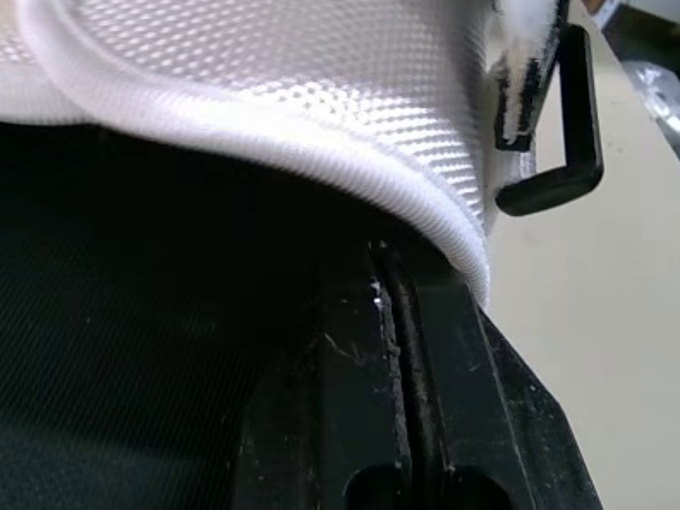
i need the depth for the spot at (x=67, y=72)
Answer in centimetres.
About 7.4 centimeters.

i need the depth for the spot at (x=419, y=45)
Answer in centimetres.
About 8.6 centimeters.

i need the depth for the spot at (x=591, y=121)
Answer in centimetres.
About 10.8 centimeters.

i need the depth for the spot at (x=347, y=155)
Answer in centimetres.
About 7.3 centimeters.

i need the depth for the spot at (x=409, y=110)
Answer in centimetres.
About 8.0 centimeters.

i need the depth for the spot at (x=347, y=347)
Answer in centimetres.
About 6.5 centimeters.

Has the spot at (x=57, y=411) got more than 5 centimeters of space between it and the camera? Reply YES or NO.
YES

